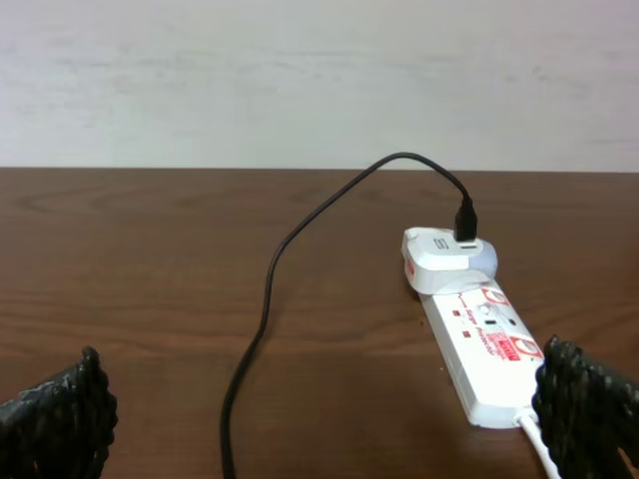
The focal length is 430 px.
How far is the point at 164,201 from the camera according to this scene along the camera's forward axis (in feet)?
1.733

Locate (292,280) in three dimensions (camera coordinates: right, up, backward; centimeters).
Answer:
(-2.5, -3.8, -40.2)

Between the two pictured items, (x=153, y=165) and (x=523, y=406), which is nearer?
(x=523, y=406)

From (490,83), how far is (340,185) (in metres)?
0.239

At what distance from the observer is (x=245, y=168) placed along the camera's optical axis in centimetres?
61.9

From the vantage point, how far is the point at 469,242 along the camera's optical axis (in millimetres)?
351

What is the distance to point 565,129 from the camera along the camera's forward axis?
1.982 ft

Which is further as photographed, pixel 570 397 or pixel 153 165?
pixel 153 165

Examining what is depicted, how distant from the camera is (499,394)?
26.9 centimetres

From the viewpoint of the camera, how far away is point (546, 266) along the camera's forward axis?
0.431 metres

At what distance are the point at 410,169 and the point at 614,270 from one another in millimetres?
290

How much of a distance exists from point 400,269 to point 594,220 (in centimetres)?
27.2

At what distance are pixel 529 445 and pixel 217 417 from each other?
196 mm

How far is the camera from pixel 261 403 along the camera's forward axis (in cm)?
28.7

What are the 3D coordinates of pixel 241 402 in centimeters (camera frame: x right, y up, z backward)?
(-5.2, -10.9, -28.8)

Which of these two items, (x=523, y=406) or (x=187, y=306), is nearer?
(x=523, y=406)

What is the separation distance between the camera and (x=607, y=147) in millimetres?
619

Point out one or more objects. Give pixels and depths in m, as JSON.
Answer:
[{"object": "strip", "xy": [479, 347], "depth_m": 0.301}]
